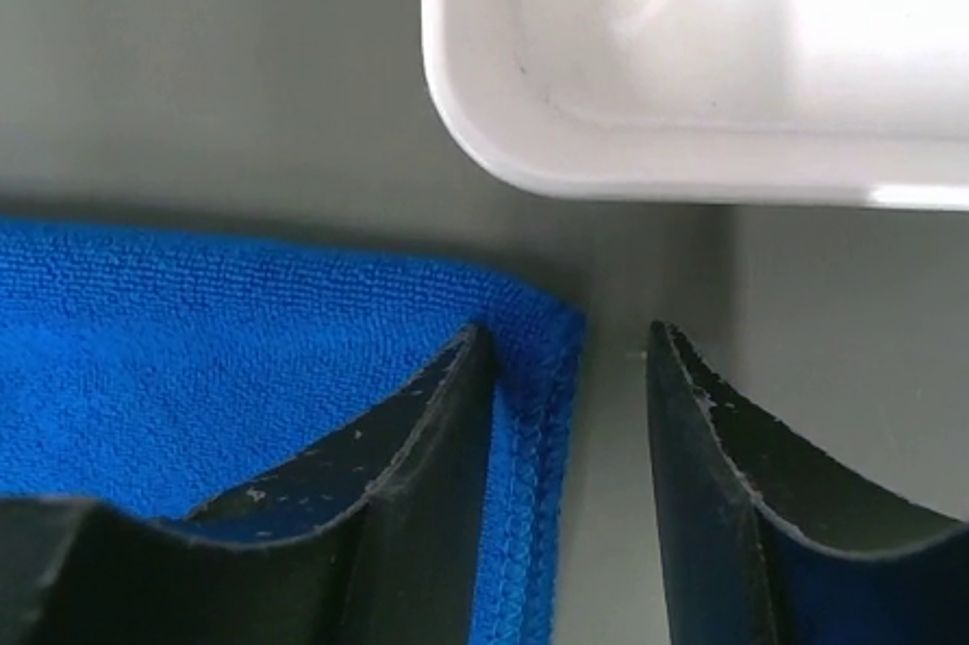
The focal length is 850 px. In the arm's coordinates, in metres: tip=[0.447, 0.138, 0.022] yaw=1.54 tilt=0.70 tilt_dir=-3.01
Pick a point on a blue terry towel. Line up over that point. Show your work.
Blue terry towel: pixel (140, 370)
Where the gripper would land: (569, 341)
Gap right in the picture ~ -0.078 m
Gap up in the picture ~ -0.007 m
Picture right, in the arm's axes = (cos(yaw), sin(yaw)) = (cos(1.54), sin(1.54)) = (0.031, 1.000)
Picture up, in the arm's axes = (-sin(yaw), cos(yaw)) = (-1.000, 0.031)
Move = gap right * picture right + gap up * picture up = -0.078 * (0.031, 1.000) + (-0.007) * (-1.000, 0.031) = (0.005, -0.078) m
Goal = tip + move = (0.447, 0.138) + (0.005, -0.078) = (0.452, 0.060) m
Distance to move = sqrt(0.005**2 + (-0.078)**2) = 0.078 m
Already lined up (within 0.02 m)? 0.078 >= 0.02, so no
